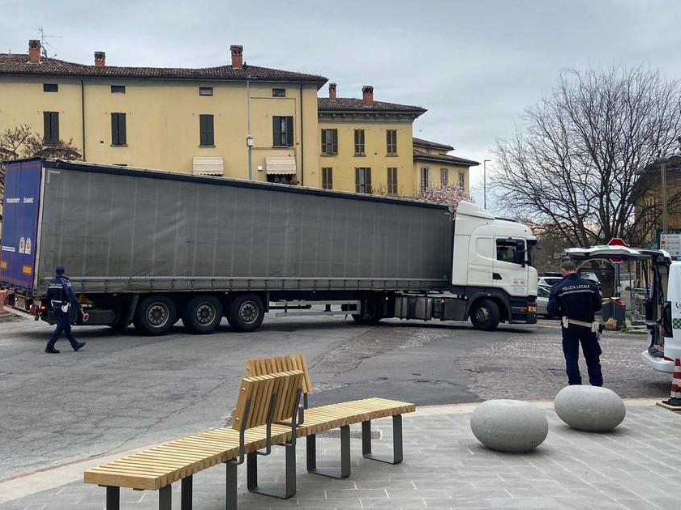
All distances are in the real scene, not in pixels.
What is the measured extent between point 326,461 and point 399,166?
55909 millimetres

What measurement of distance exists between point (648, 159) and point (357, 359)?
25.7 meters

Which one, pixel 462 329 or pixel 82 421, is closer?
pixel 82 421

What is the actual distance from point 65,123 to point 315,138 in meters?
15.6

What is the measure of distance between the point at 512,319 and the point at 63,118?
35.4m

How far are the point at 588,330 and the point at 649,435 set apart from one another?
98.1 inches

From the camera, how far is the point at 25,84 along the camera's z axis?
49064 millimetres

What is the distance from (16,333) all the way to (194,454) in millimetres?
15889

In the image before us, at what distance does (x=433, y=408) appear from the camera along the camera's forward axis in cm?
993

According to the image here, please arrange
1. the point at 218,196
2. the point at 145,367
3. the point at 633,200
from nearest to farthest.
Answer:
the point at 145,367, the point at 218,196, the point at 633,200

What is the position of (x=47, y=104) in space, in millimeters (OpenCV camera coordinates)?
(-17918, -9203, 49229)

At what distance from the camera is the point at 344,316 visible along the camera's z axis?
27.3 meters

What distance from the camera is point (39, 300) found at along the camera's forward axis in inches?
682

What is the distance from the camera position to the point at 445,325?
25493 mm

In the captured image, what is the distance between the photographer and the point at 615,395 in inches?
334

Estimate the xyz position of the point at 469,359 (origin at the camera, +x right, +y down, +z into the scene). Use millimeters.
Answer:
(2463, 1989, 15797)

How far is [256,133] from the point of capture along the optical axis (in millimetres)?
51352

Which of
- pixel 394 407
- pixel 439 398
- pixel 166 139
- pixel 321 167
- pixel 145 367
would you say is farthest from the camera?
pixel 321 167

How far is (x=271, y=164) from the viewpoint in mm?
51280

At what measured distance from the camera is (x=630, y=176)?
3639 centimetres

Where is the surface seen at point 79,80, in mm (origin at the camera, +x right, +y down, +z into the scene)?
(-16016, -10744, 49582)

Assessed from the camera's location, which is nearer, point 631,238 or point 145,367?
point 145,367

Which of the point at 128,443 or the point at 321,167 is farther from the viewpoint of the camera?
the point at 321,167
